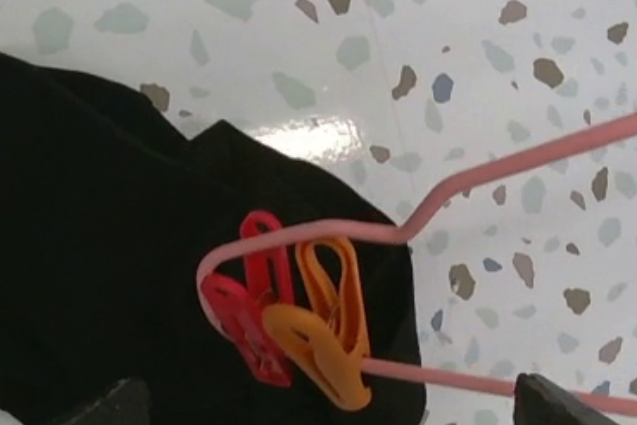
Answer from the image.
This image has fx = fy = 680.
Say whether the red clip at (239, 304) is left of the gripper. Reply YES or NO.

YES

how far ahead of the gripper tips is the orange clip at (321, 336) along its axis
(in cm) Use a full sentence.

Projected onto the approach axis, the distance from the fingertips to the orange clip at (321, 336) comes to 2.4 centimeters.

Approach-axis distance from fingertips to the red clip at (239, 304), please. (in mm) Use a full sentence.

Along where the gripper points, the separation between its tips and the red clip at (239, 304) is 37 millimeters.

